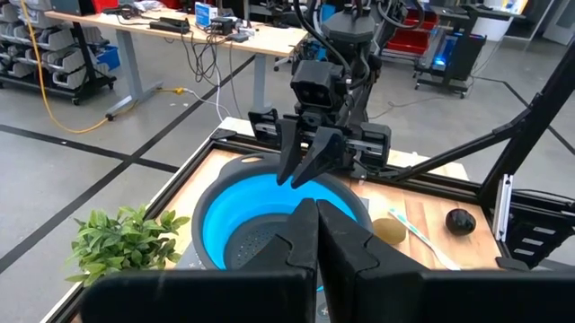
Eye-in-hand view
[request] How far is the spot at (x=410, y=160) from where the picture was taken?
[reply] 0.87m.
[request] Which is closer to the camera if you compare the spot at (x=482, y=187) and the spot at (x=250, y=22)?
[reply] The spot at (x=482, y=187).
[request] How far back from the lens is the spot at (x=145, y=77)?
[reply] 3.18m.
